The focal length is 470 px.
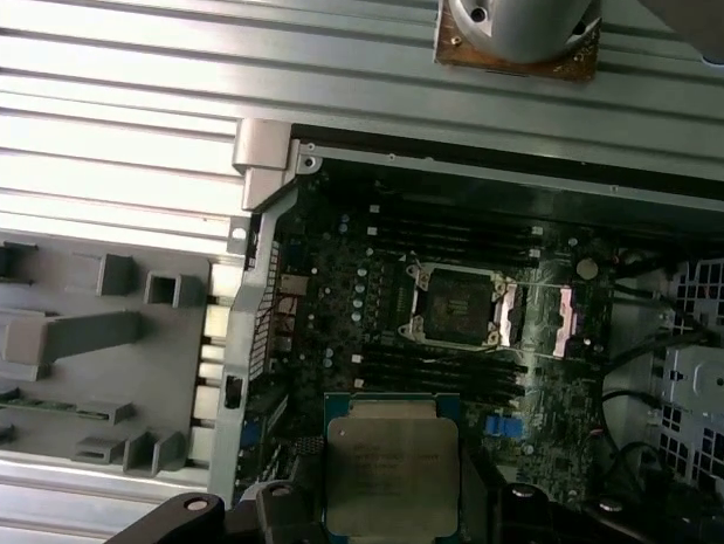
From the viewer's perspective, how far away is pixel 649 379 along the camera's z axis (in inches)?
17.25

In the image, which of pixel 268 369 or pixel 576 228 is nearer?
pixel 268 369

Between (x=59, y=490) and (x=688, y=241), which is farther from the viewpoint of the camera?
(x=59, y=490)

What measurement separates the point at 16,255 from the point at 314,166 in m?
0.351

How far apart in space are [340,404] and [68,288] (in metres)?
0.404

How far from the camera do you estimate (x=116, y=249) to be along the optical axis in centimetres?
45.2

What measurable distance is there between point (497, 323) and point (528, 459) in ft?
0.422

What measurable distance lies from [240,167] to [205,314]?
203mm

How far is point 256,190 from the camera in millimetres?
287

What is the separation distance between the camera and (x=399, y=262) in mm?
429

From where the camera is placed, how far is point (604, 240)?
1.403 feet

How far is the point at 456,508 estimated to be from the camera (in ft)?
0.484

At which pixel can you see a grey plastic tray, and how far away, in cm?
(97, 374), 44.3 cm

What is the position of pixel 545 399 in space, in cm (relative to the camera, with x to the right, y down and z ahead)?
(16.9, 11.7, 42.4)

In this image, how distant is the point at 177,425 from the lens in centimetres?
44.2

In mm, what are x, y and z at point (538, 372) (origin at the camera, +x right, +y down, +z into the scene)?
(162, 92, 423)

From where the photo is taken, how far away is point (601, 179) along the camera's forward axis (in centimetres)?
28.0

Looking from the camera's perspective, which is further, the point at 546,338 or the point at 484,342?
the point at 484,342

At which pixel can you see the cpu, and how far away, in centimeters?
[394,467], 14.7 centimeters
